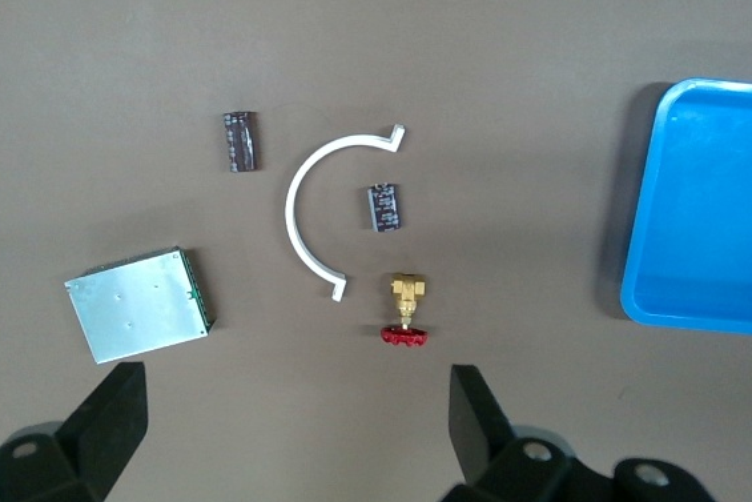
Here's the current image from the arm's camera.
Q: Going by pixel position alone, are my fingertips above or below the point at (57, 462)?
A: above
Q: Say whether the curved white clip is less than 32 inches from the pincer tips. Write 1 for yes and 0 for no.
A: 1
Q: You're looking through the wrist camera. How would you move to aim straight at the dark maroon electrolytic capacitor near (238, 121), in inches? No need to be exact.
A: left: 3 / up: 4
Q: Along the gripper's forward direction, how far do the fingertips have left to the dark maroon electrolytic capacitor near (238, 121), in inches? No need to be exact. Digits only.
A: 15
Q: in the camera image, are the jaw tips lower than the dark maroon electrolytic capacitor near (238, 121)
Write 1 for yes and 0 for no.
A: 1
